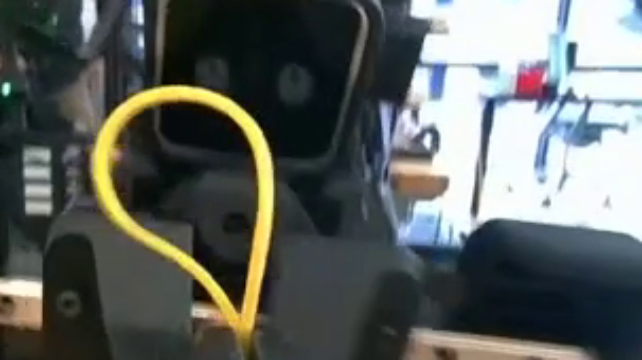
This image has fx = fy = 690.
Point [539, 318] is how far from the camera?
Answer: About 165 mm.
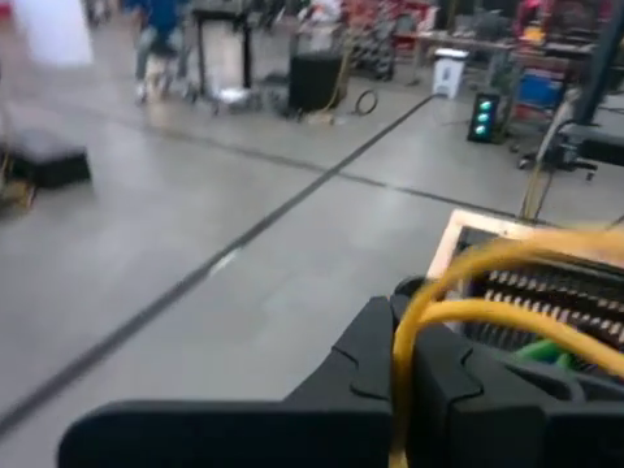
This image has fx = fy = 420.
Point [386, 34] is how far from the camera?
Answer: About 5496 mm.
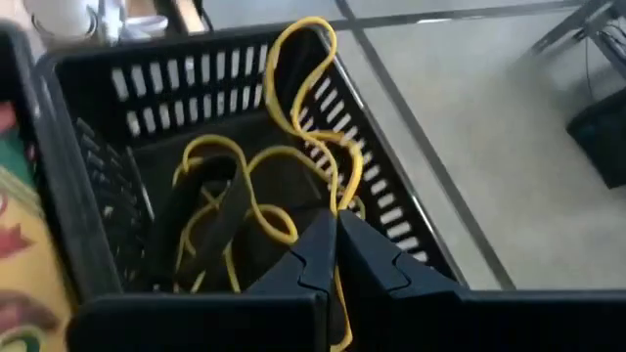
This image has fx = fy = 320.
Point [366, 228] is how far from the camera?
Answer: About 89 mm.
